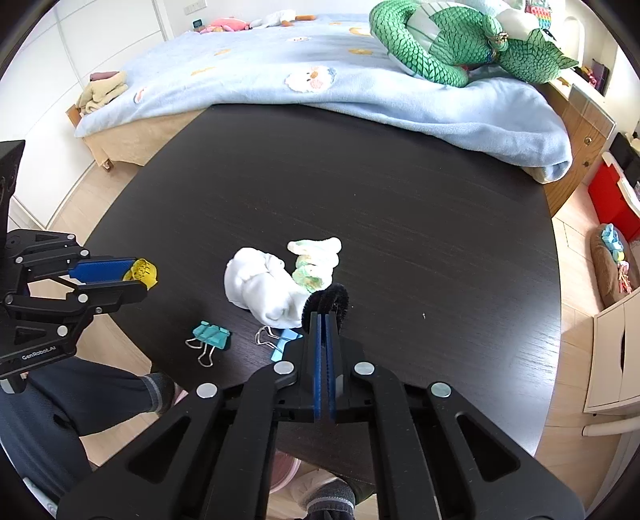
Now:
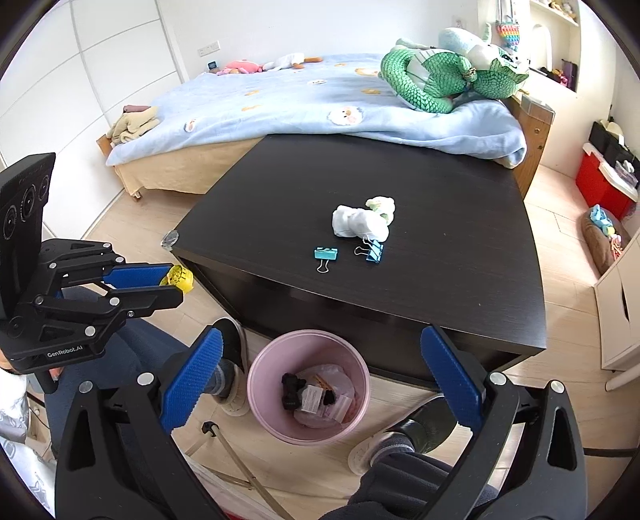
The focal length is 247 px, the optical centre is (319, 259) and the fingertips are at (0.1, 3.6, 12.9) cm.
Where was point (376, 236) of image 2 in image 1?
[285, 321]
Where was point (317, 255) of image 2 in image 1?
[200, 334]
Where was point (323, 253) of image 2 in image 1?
[208, 332]
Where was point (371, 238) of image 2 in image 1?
[275, 325]
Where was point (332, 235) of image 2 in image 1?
[227, 301]
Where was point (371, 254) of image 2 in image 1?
[275, 352]
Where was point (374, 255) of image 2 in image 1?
[277, 356]
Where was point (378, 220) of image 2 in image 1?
[290, 295]
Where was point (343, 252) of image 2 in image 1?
[241, 334]
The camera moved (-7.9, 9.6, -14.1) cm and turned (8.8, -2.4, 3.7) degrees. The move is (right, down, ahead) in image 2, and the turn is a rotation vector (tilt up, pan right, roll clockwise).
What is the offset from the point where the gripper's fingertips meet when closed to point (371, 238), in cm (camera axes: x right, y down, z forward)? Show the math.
Same point in image 1: (275, 325)
Lens distortion: small
Corrected for the turn = (275, 325) rotated by (-8.8, 2.4, -3.7) degrees = (289, 370)
Parallax in y = 370 - 238 = 132 px
Pixels from centre = 370 - 259 = 111 px
Depth = (focal length * move down - pixels from centre * move ahead) / parallax = (247 * 9.6 - 111 * (-14.1)) / 132 = (2371.2 - (-1565.1)) / 132 = 3936.3 / 132 = 29.8 cm
Right of the camera = (x - centre x) * depth / focal length = (371 - 319) * 29.8 / 247 = 6.3 cm
Down from the camera = (y - centre y) * depth / focal length = (238 - 259) * 29.8 / 247 = -2.5 cm
From the fingertips = (right, down, depth) - fingertips = (6.3, -2.5, 29.8) - (0.1, 3.6, 12.9) = (6.2, -6.1, 16.9) cm
Would closing now pinch that exact spot? no
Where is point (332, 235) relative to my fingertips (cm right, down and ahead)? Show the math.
Same point in image 1: (227, 301)
Lens distortion: small
Corrected for the turn = (227, 301) rotated by (-8.8, 2.4, -3.7) degrees = (239, 346)
Parallax in y = 346 - 235 = 111 px
Pixels from centre = 346 - 259 = 87 px
Depth = (focal length * move down - pixels from centre * move ahead) / parallax = (247 * 9.6 - 87 * (-14.1)) / 111 = (2371.2 - (-1226.7)) / 111 = 3597.9 / 111 = 32.4 cm
Right of the camera = (x - centre x) * depth / focal length = (332 - 319) * 32.4 / 247 = 1.7 cm
Down from the camera = (y - centre y) * depth / focal length = (235 - 259) * 32.4 / 247 = -3.1 cm
From the fingertips = (right, down, depth) - fingertips = (1.7, -3.1, 32.4) - (0.1, 3.6, 12.9) = (1.6, -6.7, 19.5) cm
Would closing now pinch that exact spot? no
